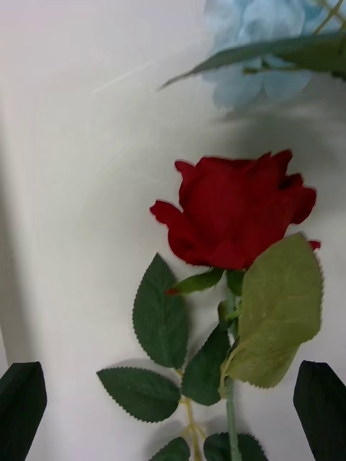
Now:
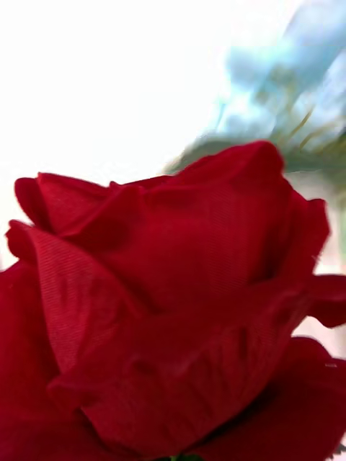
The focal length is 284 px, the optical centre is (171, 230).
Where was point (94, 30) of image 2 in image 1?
out of view
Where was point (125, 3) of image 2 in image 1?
out of view
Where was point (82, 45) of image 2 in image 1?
out of view
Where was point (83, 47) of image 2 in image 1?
out of view
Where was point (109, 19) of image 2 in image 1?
out of view
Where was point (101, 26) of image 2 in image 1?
out of view
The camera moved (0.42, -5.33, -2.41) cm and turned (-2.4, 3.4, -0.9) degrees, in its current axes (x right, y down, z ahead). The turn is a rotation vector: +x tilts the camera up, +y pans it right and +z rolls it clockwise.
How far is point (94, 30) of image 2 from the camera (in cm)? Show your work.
Match in image 1: out of view, so can't triangulate
Depth ≈ 21.5 cm
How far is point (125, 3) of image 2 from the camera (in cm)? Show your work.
Match in image 1: out of view, so can't triangulate
Depth ≈ 21.4 cm
